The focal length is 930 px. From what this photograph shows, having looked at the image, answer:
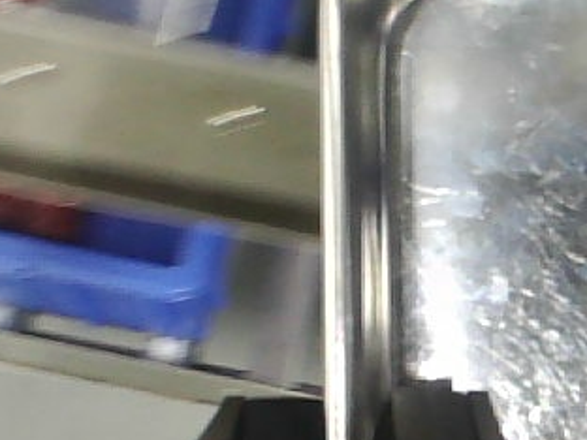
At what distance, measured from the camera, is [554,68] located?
14.3 cm

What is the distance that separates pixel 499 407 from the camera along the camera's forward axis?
135 millimetres

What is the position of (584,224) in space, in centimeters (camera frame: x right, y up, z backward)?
(4.4, -0.1, -14.0)

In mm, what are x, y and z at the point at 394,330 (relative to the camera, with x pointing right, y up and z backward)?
(14, -16, -134)

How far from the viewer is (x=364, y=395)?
11.6cm

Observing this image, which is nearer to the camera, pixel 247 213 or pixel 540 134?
pixel 540 134

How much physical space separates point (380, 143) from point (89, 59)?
5.33 inches

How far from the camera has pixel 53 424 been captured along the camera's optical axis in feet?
3.32

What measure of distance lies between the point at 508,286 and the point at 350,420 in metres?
0.04

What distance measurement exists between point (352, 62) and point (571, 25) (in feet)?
0.11

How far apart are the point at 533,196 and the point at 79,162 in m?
0.19

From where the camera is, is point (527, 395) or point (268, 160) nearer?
point (527, 395)

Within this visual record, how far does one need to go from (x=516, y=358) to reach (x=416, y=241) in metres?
0.02

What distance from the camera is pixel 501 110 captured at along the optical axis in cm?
14.2

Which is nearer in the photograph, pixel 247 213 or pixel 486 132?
pixel 486 132

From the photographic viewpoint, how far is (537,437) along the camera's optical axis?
0.441 ft

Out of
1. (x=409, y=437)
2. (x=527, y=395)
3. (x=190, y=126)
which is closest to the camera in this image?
(x=409, y=437)

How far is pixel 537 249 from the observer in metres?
0.14

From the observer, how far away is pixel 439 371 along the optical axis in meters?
0.14

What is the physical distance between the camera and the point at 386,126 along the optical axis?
14.5 centimetres

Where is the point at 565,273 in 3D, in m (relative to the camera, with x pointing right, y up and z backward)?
(0.041, -0.008, -0.138)

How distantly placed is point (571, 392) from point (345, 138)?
50 millimetres

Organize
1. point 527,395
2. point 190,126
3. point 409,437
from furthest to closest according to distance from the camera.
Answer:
1. point 190,126
2. point 527,395
3. point 409,437
